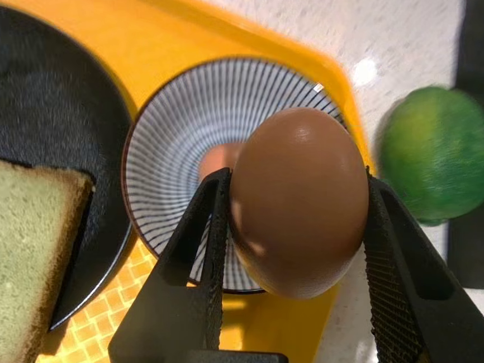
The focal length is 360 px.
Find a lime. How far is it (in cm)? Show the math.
Pixel: (440, 152)
Opposite edges: (400, 104), (481, 203)
Size in pixels = √((481 - 400)² + (203 - 104)²) = 128 px
Physical size ≈ 7.7 cm
Distance from the camera = focal length × physical size / size in pixels = 360 × 7.7 / 128 = 21.7 cm
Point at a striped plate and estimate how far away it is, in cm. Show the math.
Pixel: (204, 112)
Opposite edges: (124, 196), (298, 73)
Size in pixels = √((298 - 124)² + (196 - 73)²) = 213 px
Physical size ≈ 10.7 cm
Distance from the camera = focal length × physical size / size in pixels = 360 × 10.7 / 213 = 18.1 cm
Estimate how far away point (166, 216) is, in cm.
17.8
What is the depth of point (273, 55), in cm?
24.2
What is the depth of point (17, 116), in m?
0.206
